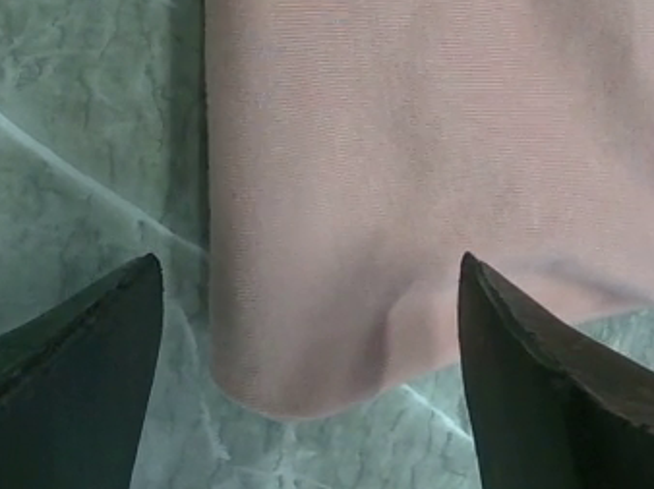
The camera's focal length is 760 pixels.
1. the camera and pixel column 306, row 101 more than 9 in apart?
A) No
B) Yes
A
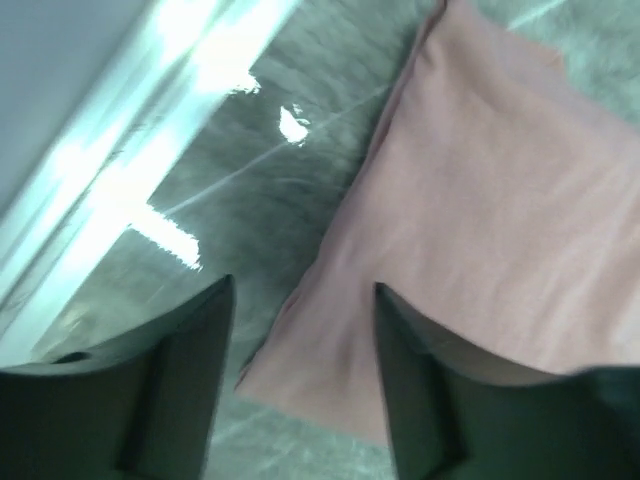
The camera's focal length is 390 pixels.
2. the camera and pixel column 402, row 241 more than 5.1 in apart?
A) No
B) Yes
B
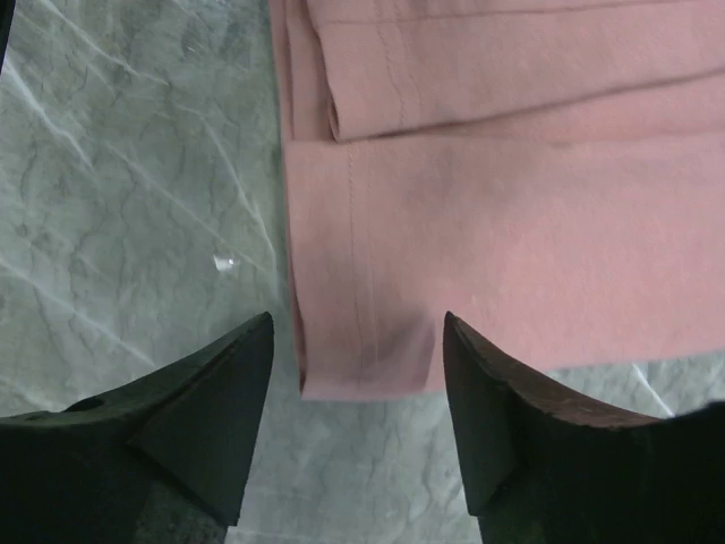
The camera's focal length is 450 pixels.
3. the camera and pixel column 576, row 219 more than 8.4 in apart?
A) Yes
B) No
B
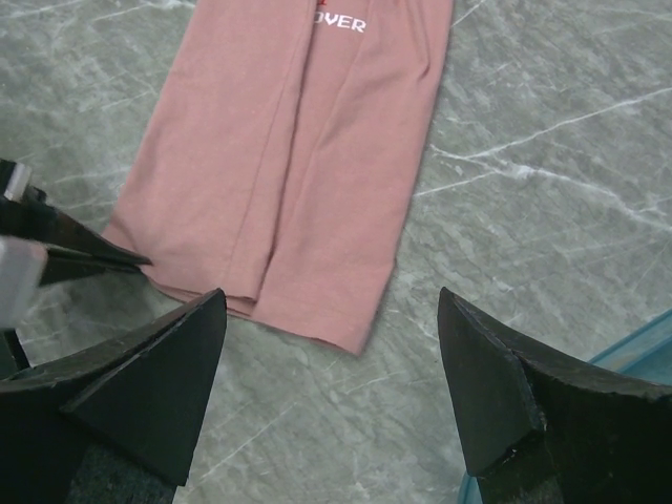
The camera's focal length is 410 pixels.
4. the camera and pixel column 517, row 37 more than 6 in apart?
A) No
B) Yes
B
